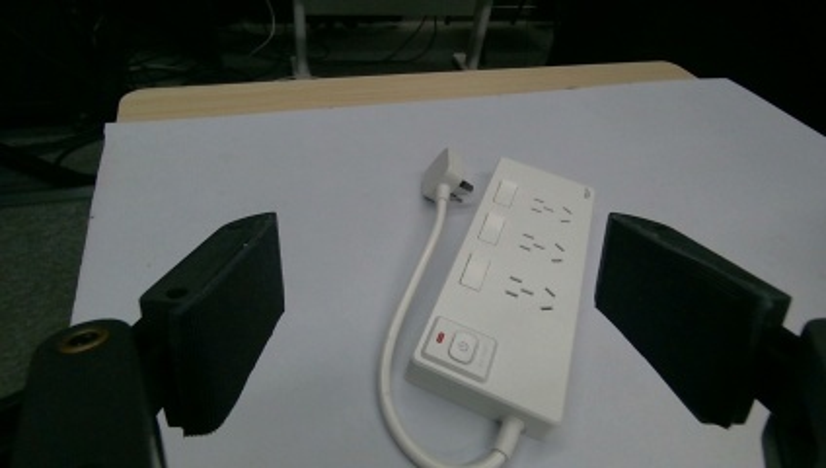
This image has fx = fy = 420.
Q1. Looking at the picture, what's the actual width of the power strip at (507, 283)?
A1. 3.4 inches wide.

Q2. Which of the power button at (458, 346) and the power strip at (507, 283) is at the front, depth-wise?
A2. The nearer one is the power button.

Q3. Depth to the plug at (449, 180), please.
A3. 13.2 inches or so.

